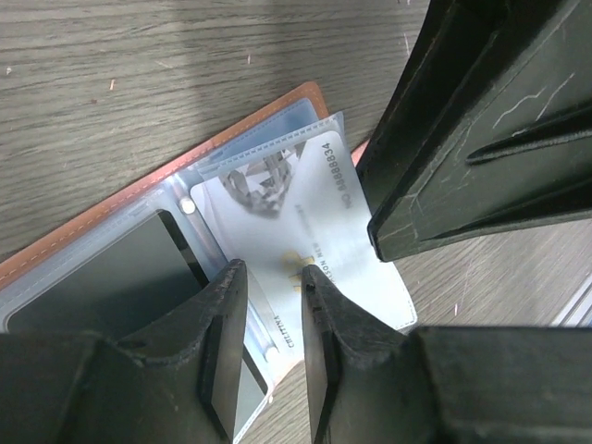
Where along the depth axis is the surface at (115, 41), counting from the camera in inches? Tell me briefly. Approximately 4.7 inches.
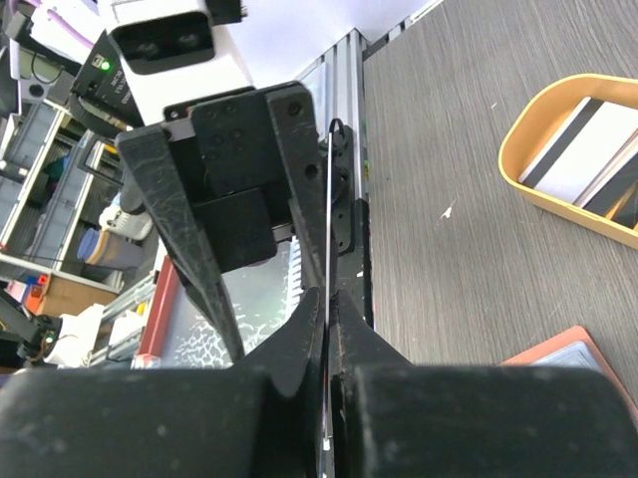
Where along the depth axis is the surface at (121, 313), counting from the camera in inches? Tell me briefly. Approximately 37.0 inches.
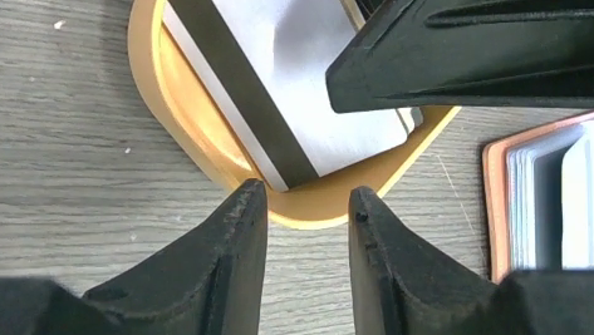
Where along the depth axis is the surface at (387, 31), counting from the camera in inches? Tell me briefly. Approximately 5.3 inches.
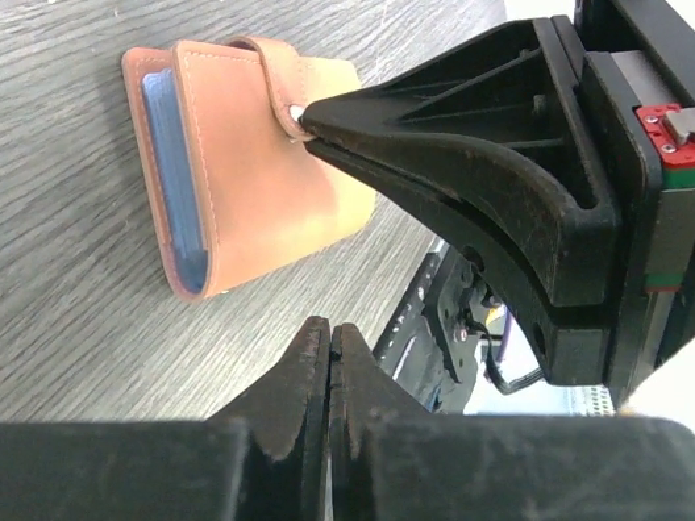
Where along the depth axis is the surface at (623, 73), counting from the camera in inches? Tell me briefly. Approximately 4.7 inches.
